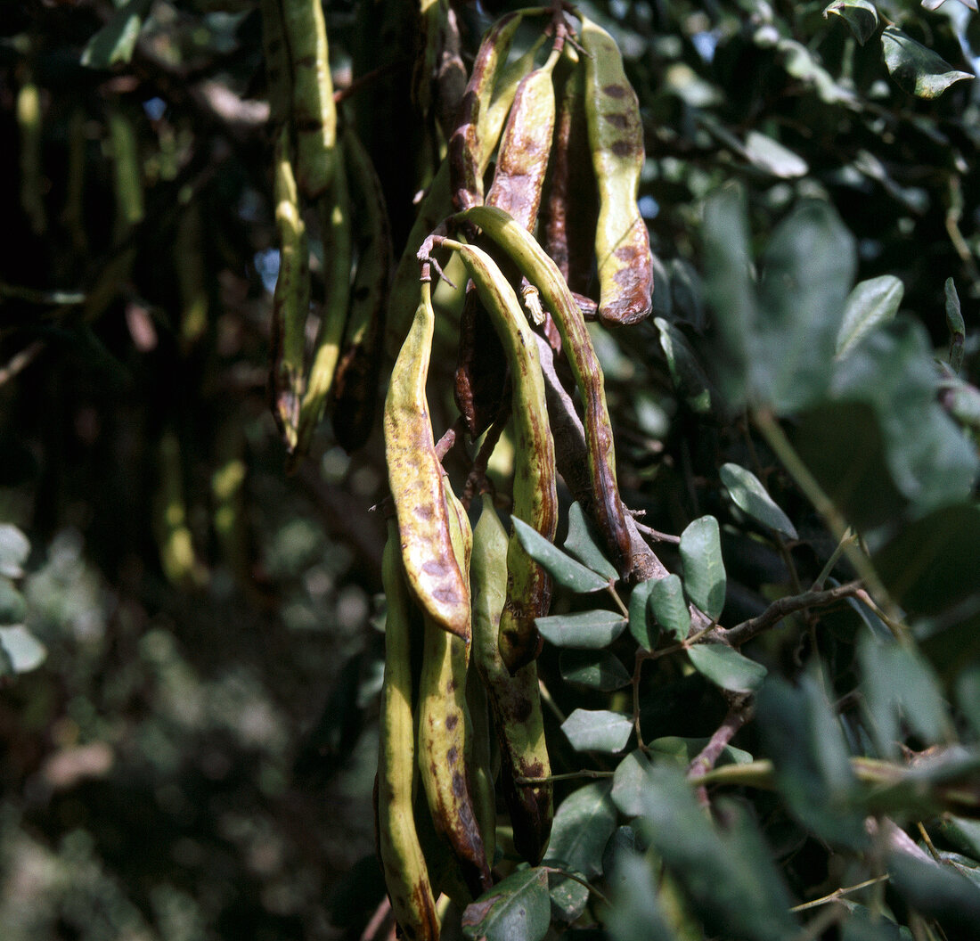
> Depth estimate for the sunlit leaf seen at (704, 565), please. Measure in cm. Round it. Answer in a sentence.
From the viewpoint of this photo, the sunlit leaf seen at (704, 565) is 43 cm away.
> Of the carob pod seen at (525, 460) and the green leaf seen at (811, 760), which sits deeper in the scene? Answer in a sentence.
Comparing the green leaf seen at (811, 760) and the carob pod seen at (525, 460), the more distant object is the carob pod.
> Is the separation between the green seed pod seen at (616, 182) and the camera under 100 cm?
yep
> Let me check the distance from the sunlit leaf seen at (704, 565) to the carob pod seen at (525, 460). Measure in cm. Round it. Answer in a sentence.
Between the sunlit leaf seen at (704, 565) and the carob pod seen at (525, 460), the distance is 8 cm.
